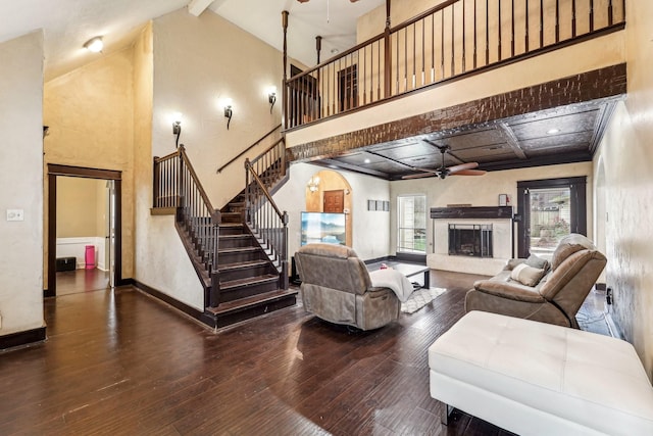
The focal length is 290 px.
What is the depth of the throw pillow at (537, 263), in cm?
404.3
